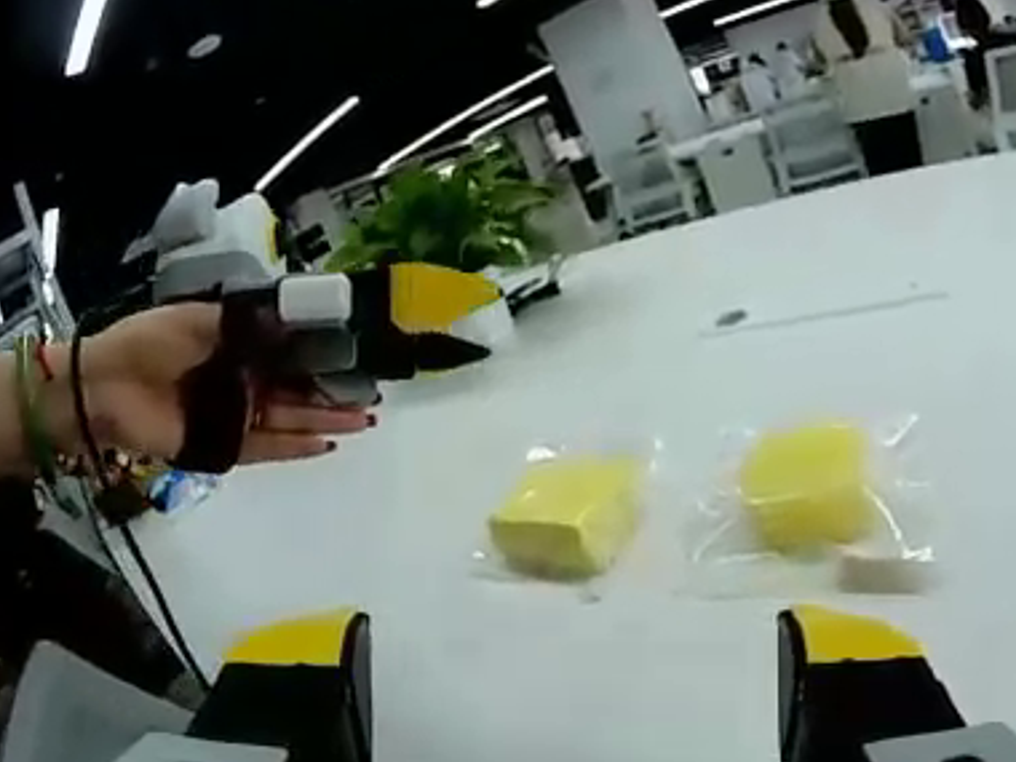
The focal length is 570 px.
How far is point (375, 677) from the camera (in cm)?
32.7
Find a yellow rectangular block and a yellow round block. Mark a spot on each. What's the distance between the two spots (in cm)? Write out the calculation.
Yellow rectangular block: pixel (570, 509), depth: about 35.5 cm
Yellow round block: pixel (808, 485), depth: about 28.3 cm
Gap in the image plane: about 13.2 cm
Depth gap = 35.5 - 28.3 = 7.2 cm
Total distance = sqrt(gap in the image plane^2 + depth gap^2) = sqrt(13.2^2 + 7.2^2) = 15.0 cm
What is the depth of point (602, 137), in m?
5.07
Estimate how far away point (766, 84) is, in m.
4.78
